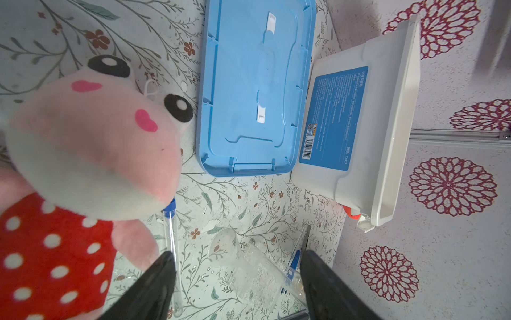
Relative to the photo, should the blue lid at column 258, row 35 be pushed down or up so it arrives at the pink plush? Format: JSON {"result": "down"}
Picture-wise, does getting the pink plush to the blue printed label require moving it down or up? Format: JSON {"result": "up"}
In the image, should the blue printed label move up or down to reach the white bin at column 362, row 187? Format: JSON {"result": "down"}
